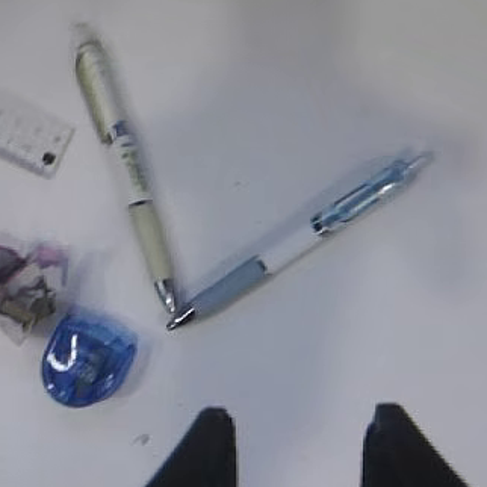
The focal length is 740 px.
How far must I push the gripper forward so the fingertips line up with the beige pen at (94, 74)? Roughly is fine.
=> 27 cm more.
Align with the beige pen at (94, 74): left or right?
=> Left.
